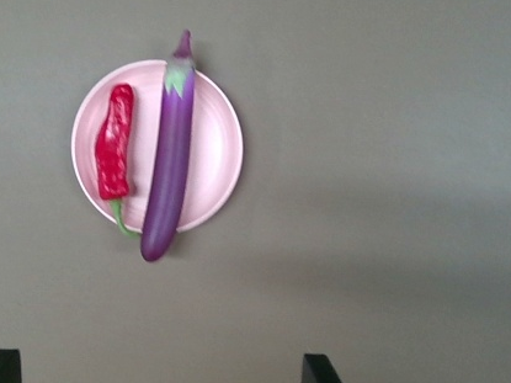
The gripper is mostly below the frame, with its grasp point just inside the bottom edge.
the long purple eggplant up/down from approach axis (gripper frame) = 3.5 inches up
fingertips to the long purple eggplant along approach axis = 14.3 inches
